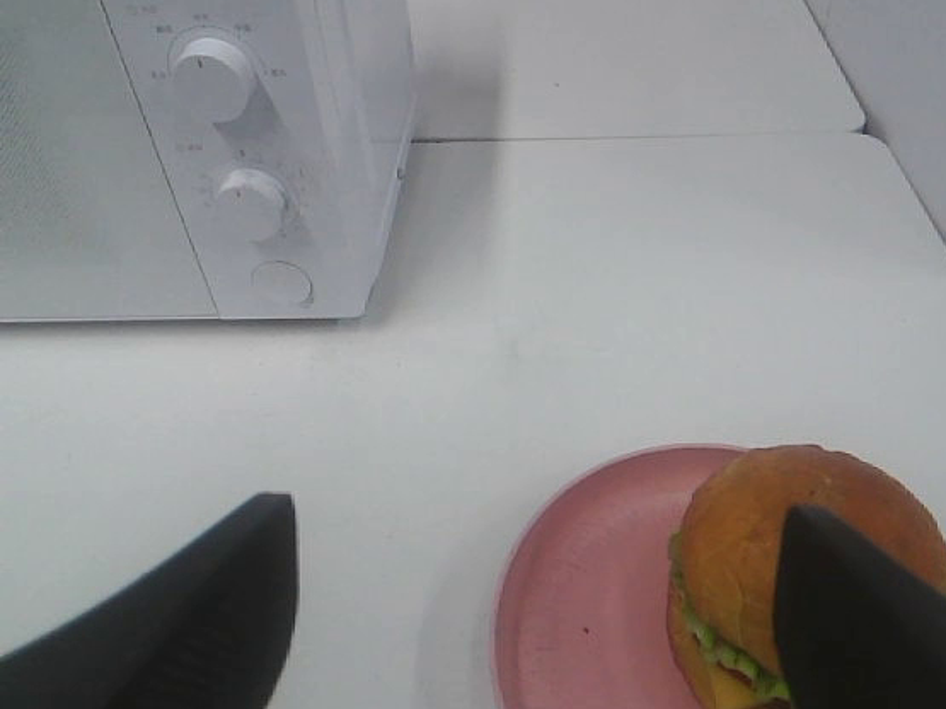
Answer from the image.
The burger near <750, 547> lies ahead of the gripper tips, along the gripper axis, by five inches.
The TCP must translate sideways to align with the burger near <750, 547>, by three inches to the right.
